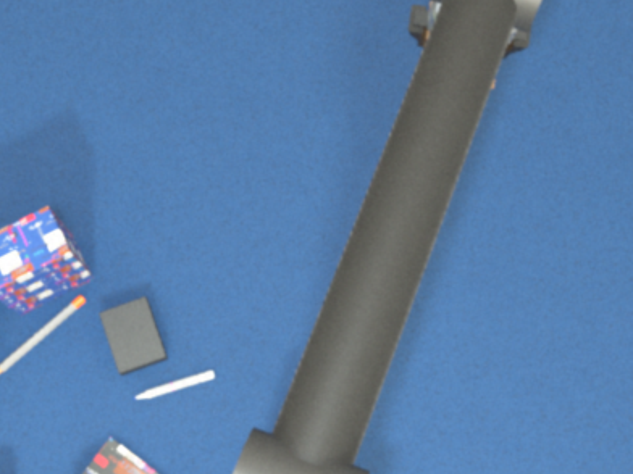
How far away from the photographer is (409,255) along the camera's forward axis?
1.018 metres

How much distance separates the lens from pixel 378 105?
62.23 inches

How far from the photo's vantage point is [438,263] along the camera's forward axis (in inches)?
60.64

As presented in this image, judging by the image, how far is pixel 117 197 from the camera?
155.3 centimetres

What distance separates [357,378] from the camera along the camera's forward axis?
976mm

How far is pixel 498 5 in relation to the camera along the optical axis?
1105 mm

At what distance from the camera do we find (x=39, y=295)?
4.851 feet

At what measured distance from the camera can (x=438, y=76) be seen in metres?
1.075

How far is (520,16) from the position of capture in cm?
113.0
